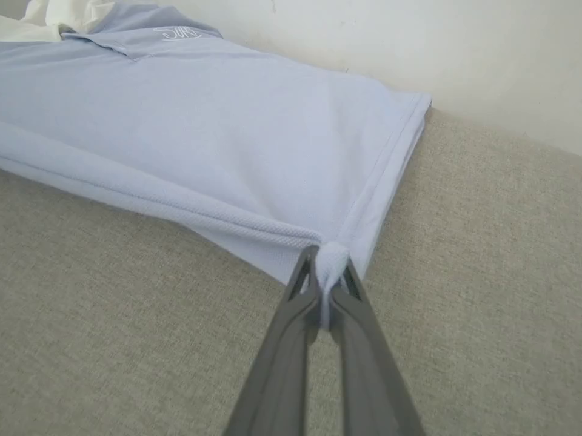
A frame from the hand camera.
camera depth of pixel (554, 379) ... 0.147 m
camera depth of pixel (533, 67) ... 0.317 m
camera depth of pixel (17, 188) ... 0.231 m
camera depth of pixel (32, 341) ... 0.174 m
camera depth of pixel (430, 128) ... 0.274 m
camera depth of pixel (434, 254) ... 0.192 m
